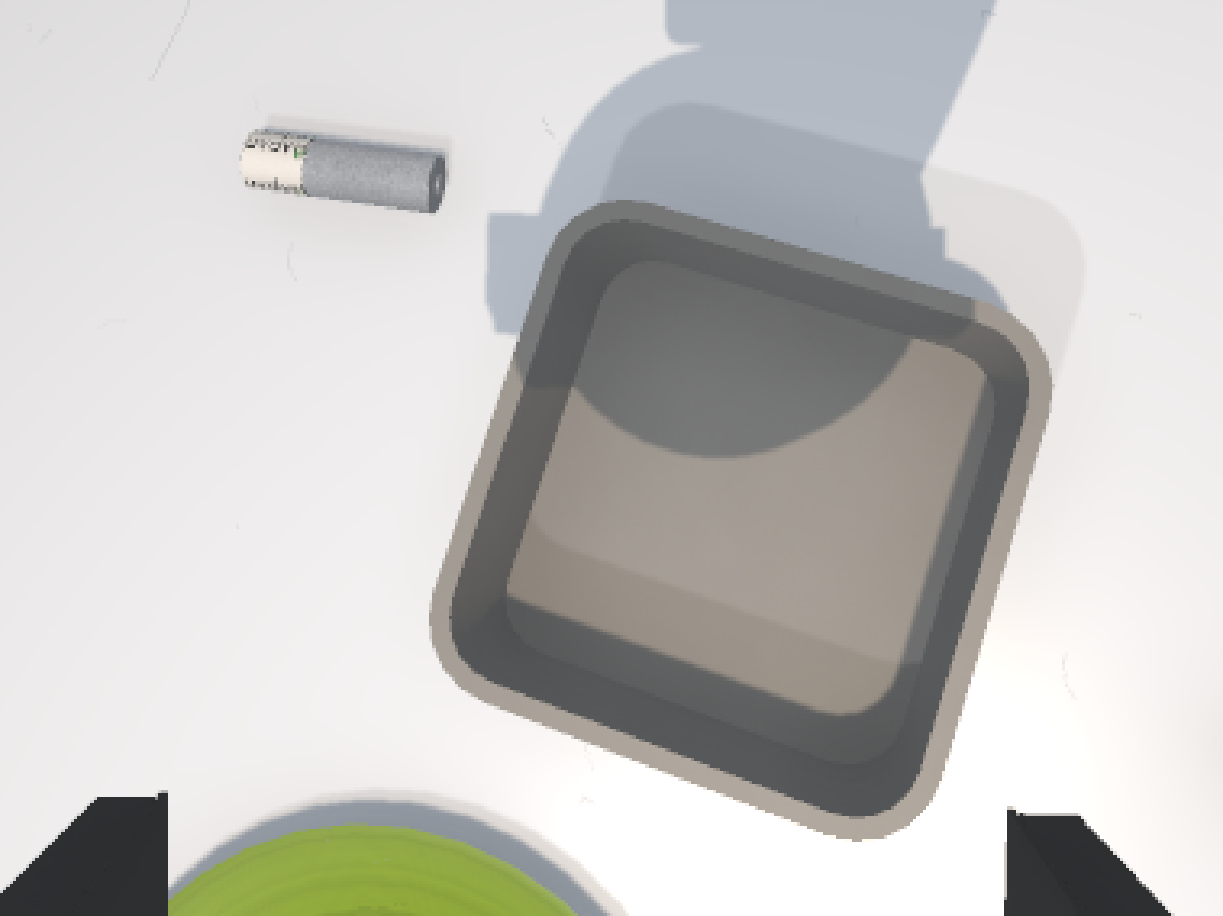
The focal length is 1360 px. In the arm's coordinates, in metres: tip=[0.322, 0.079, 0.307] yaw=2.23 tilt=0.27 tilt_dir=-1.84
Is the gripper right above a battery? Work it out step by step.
Battery: at (343, 172)
Spot straight below the gripper: (744, 610)
Offset right in the image: about -0.137 m
Offset up in the image: about 0.147 m
Image right, in the arm's axes = (cos(yaw), sin(yaw)) = (cos(2.23), sin(2.23)) = (-0.612, 0.790)
Image up, in the arm's axes = (-sin(yaw), cos(yaw)) = (-0.790, -0.612)
Move = offset right * image right + offset up * image up = -0.137 * (-0.612, 0.790) + 0.147 * (-0.790, -0.612) = (-0.032, -0.198) m
New position = tip + move = (0.322, 0.079) + (-0.032, -0.198) = (0.290, -0.119) m
Length of the move = sqrt((-0.032)^2 + (-0.198)^2) = 0.201 m
Lined up (within 0.02 m)? 0.201 >= 0.02, so no
